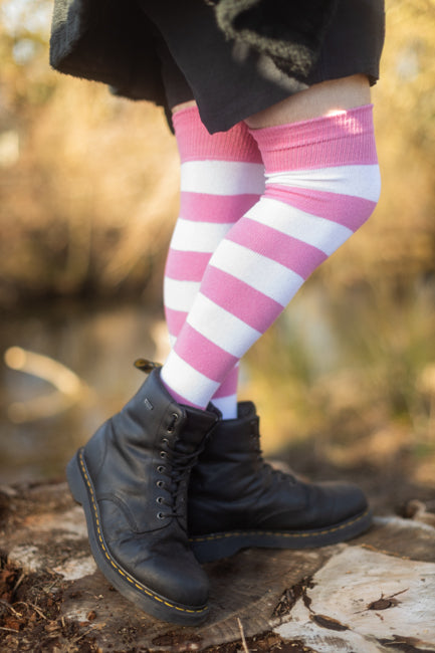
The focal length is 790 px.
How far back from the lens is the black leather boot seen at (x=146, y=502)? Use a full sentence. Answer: As far as I can tell, the black leather boot seen at (x=146, y=502) is 91.0 cm from the camera.
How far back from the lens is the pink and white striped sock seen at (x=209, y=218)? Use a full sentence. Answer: As far as I can tell, the pink and white striped sock seen at (x=209, y=218) is 99.7 cm from the camera.
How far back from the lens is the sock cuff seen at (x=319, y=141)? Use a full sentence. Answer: As far as I can tell, the sock cuff seen at (x=319, y=141) is 85.1 cm from the camera.
